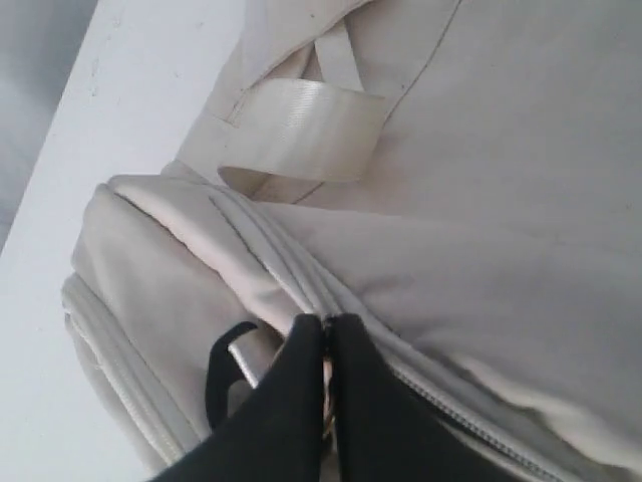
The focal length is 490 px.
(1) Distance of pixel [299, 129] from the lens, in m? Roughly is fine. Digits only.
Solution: 0.23
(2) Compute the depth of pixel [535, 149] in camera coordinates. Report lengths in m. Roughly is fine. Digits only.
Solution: 0.23
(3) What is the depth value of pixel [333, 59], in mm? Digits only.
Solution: 275
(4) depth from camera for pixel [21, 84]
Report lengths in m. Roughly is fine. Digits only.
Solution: 0.53
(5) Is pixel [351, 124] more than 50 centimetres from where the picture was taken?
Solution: nope
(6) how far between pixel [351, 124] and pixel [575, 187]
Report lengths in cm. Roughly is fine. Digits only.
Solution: 10
